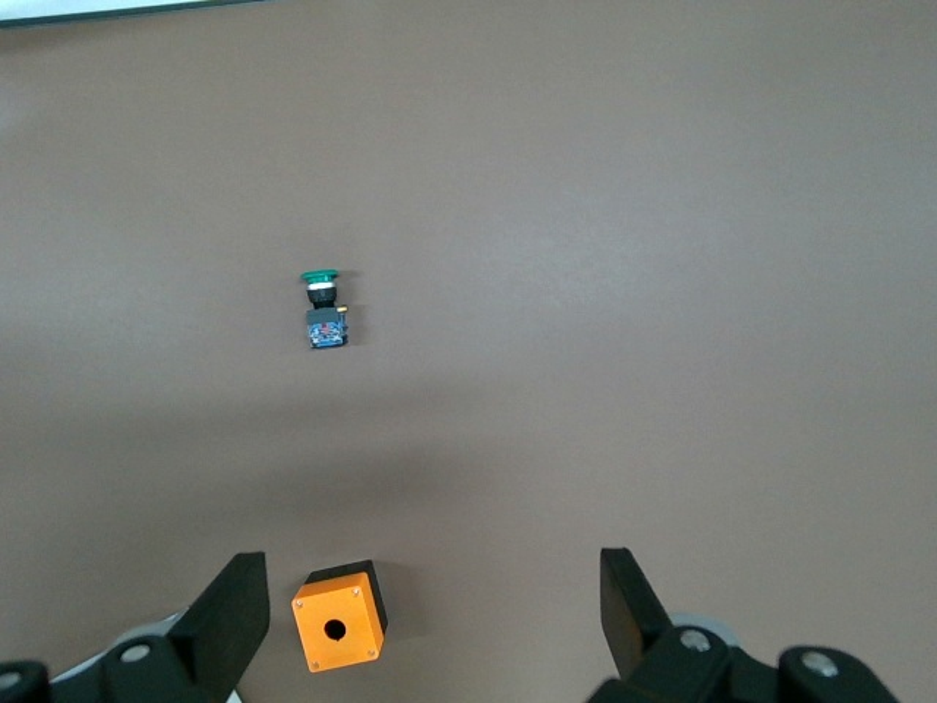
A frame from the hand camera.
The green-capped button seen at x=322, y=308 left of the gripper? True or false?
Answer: True.
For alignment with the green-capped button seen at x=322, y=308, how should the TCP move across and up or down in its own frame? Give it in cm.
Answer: left 14, up 6
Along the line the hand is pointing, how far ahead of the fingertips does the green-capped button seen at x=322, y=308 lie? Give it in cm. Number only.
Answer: 42
